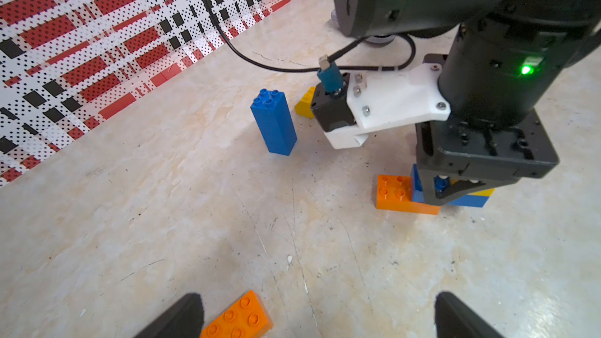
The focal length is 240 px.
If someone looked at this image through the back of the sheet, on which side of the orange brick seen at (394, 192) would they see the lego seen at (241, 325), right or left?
right

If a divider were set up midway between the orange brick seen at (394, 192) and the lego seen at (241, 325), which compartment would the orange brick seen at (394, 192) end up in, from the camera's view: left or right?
right

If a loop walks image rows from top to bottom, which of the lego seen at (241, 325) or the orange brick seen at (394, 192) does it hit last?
the lego

